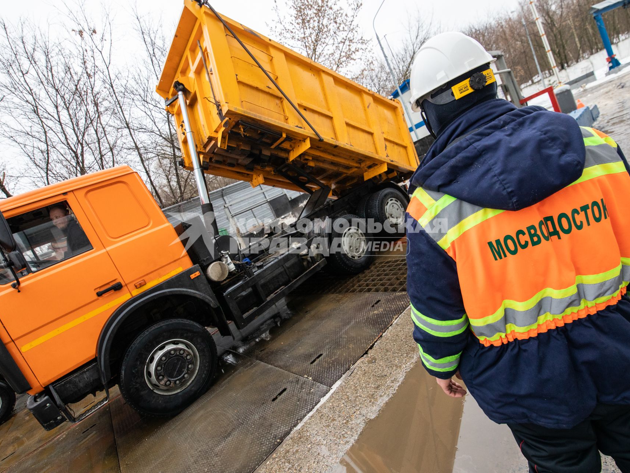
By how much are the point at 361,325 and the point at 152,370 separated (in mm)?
2046

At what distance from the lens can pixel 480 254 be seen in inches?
38.9

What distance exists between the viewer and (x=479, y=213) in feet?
3.25

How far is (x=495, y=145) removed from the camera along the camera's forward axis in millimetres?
944

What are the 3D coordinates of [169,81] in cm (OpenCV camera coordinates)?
(-202, -214, 454)

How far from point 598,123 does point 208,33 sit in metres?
9.20

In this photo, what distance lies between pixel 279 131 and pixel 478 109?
311 centimetres

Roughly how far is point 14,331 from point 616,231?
148 inches

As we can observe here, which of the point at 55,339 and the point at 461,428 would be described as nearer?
the point at 461,428

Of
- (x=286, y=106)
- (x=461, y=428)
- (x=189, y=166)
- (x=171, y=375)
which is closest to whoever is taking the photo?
(x=461, y=428)

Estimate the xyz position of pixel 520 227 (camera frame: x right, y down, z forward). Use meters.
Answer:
(0.58, -0.03, 0.96)

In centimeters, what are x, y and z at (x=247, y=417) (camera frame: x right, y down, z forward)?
(-55, 147, 270)

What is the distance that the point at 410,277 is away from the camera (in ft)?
3.85

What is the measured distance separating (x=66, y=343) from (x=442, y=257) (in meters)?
3.17

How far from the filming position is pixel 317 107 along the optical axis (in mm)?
4369

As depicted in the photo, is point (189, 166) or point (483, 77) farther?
point (189, 166)

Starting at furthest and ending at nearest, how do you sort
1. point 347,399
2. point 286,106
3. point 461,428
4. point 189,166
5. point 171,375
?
point 189,166
point 286,106
point 171,375
point 347,399
point 461,428

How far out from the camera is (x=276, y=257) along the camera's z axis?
14.3 ft

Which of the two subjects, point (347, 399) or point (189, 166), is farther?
point (189, 166)

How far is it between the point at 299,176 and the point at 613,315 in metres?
4.47

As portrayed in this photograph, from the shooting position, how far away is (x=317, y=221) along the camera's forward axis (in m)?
4.89

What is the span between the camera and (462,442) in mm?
1828

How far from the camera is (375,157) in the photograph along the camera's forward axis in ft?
17.0
